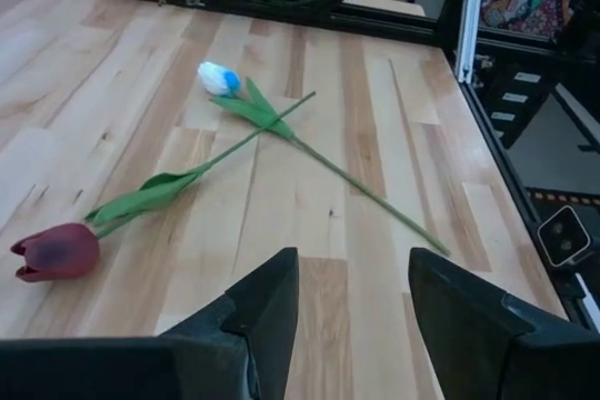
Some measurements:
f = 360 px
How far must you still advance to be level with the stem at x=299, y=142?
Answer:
28.8 cm.
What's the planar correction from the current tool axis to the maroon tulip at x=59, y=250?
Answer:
17.8 cm left, 5.1 cm down.
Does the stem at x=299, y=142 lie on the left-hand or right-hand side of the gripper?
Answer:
Left.
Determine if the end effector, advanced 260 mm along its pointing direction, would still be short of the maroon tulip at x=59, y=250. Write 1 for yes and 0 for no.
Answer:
0
